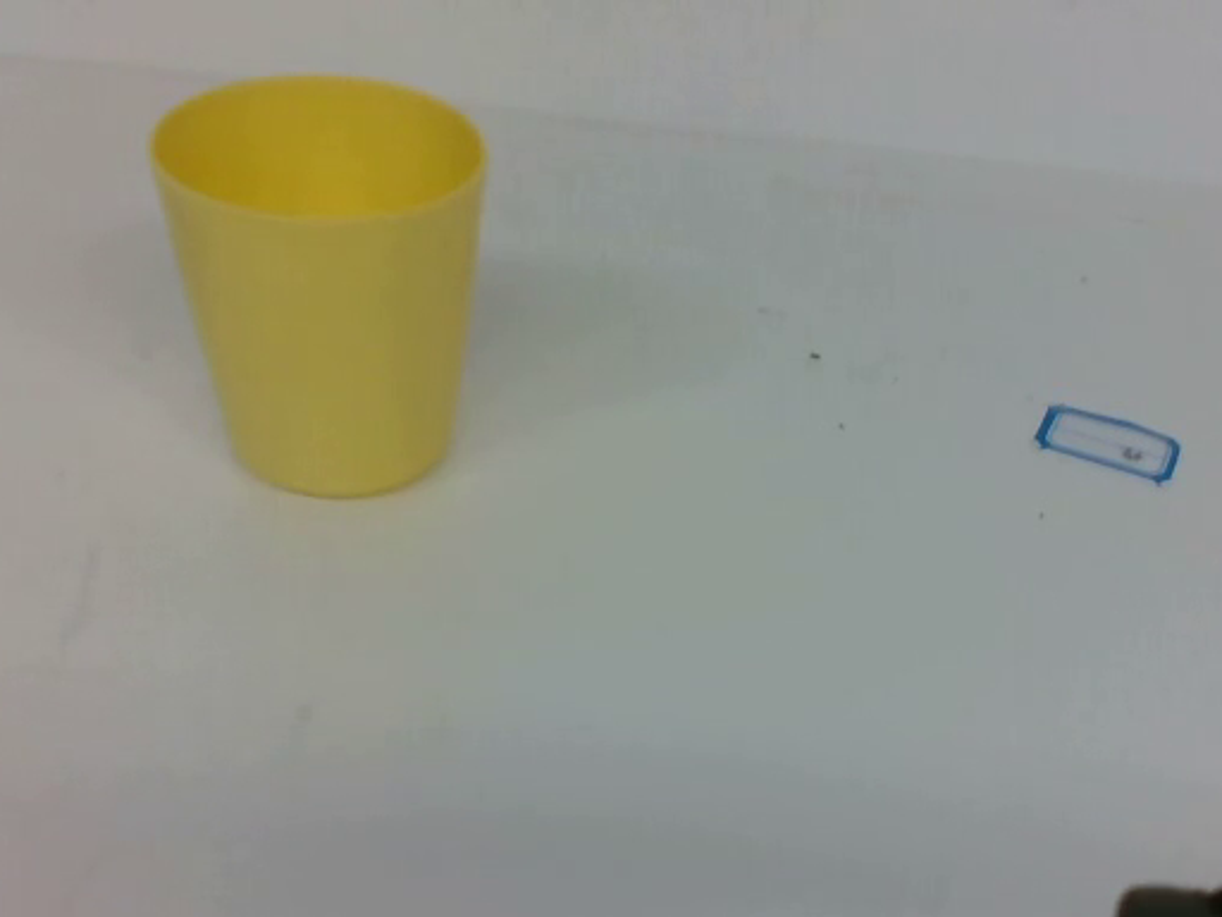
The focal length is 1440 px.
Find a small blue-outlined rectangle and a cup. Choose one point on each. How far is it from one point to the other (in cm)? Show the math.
Small blue-outlined rectangle: at (1115, 442), depth ~ 41.9 cm
Cup: at (321, 192), depth ~ 38.4 cm
Offset across the image ~ 23.1 cm
Depth offset = 41.9 - 38.4 = 3.5 cm
Distance = sqrt(offset across the image**2 + depth offset**2) = sqrt(23.1**2 + 3.5**2) = 23.4 cm
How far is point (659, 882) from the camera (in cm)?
29.5
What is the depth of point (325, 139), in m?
0.38
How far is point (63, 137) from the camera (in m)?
0.51
